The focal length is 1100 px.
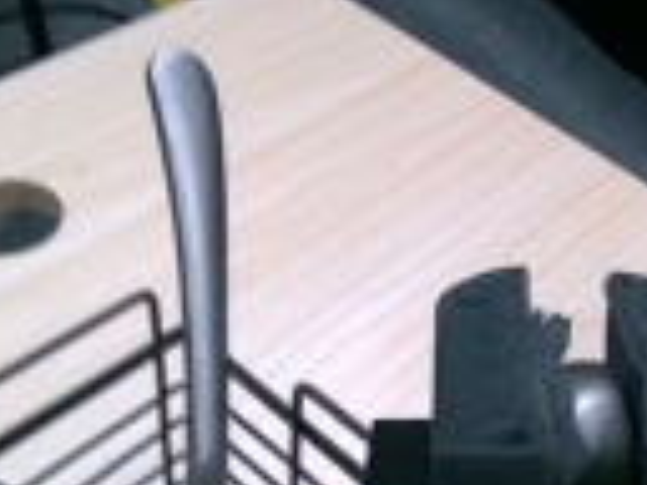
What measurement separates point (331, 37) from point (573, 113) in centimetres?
90.3

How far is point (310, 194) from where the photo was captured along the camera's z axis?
53.0 centimetres

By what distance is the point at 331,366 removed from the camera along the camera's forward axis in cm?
45.5

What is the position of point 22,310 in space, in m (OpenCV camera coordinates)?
(-0.122, 0.029, 0.473)

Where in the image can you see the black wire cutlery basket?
(68, 442)

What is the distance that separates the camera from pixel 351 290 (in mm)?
487

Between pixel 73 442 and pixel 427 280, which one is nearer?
pixel 73 442

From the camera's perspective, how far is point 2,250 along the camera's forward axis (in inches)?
19.61

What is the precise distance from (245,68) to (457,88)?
0.11 metres

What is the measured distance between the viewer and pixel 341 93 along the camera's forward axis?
58.7 cm

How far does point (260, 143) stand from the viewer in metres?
0.56

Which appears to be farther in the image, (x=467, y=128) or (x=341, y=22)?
(x=341, y=22)

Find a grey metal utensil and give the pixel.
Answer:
(583,431)

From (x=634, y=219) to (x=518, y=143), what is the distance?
0.07 m

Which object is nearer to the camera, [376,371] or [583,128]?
[376,371]

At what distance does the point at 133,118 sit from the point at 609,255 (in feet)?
0.80

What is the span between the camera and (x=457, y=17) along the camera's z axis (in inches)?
63.27

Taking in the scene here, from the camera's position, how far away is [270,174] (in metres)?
0.54

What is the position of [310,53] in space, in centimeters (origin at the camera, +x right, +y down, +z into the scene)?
(-0.4, -10.3, 61.0)
